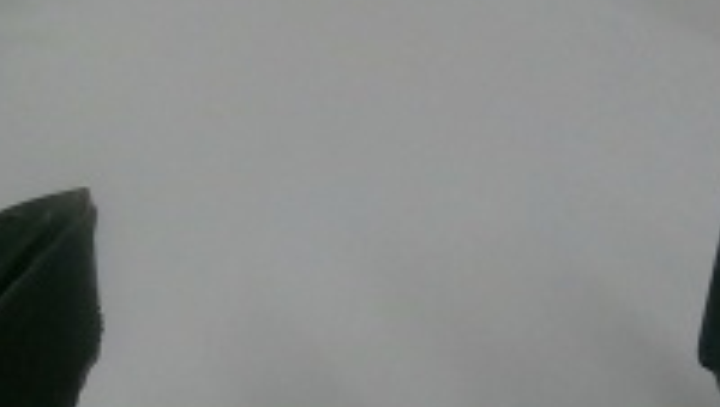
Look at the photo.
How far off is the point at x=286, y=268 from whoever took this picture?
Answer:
0.216 m or so.
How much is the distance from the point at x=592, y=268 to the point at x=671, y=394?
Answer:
It's about 0.038 m.
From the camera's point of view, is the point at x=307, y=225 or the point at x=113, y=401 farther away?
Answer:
The point at x=307, y=225, it's more distant.
